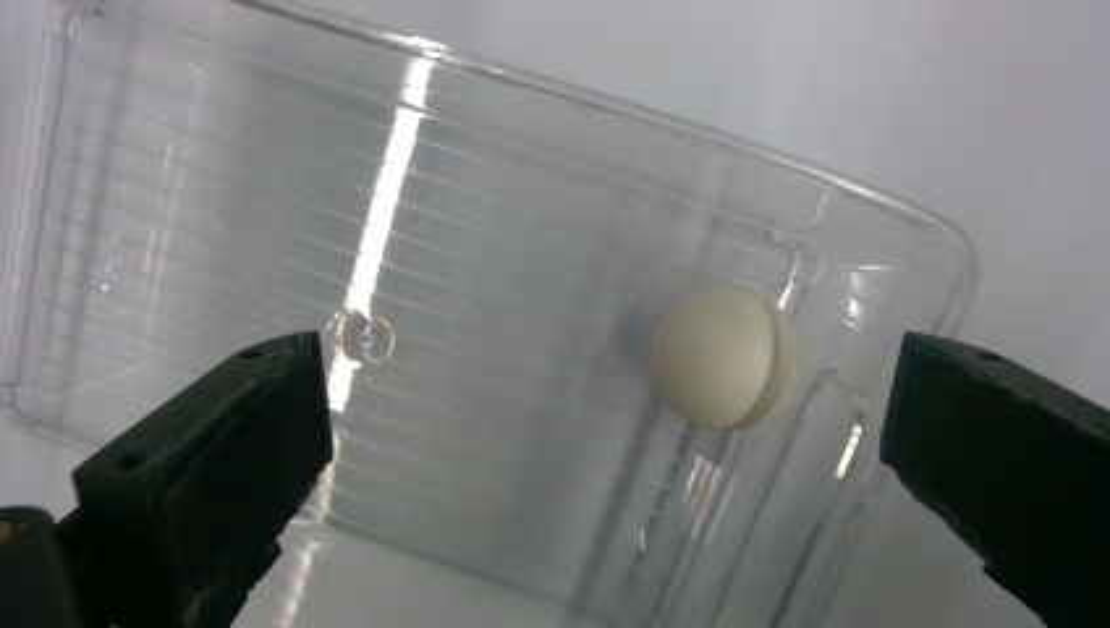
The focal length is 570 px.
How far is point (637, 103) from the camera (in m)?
0.179
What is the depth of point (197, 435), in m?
0.060
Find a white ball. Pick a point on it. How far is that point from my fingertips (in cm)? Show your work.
Where the fingertips would meet: at (603, 352), depth ≈ 11.4 cm
White ball: at (726, 346), depth ≈ 14.5 cm
Ahead = object depth - fingertip depth = 14.5 - 11.4 = 3.1 cm
Right of the fingertips ≈ 3.4 cm
Down from the fingertips ≈ 0.1 cm
Straight-line distance = √(ahead² + right² + down²) = √(3.1² + 3.4² + 0.1²) = 4.6 cm
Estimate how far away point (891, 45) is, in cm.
17.0
